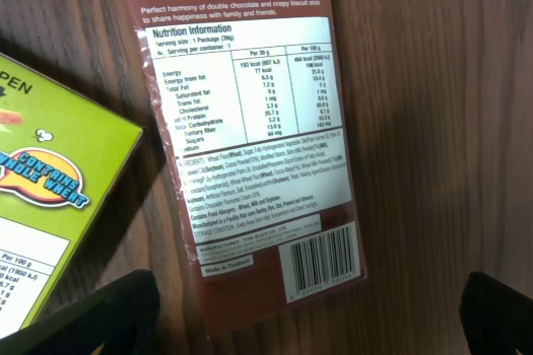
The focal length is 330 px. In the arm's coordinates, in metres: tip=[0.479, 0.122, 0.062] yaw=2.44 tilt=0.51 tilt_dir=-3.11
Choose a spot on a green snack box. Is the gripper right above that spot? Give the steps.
Green snack box: at (57, 143)
Going straight down, the gripper lands at: (264, 243)
Error right in the picture ~ -0.068 m
Error up in the picture ~ 0.041 m
Picture right, in the arm's axes = (cos(yaw), sin(yaw)) = (cos(2.44), sin(2.44)) = (-0.764, 0.645)
Picture up, in the arm's axes = (-sin(yaw), cos(yaw)) = (-0.645, -0.764)
Move = error right * picture right + error up * picture up = -0.068 * (-0.764, 0.645) + 0.041 * (-0.645, -0.764) = (0.026, -0.075) m
Target = tip + move = (0.479, 0.122) + (0.026, -0.075) = (0.505, 0.047) m
Length of the move = sqrt(0.026**2 + (-0.075)**2) = 0.079 m
Lined up (within 0.02 m)? 0.079 >= 0.02, so no
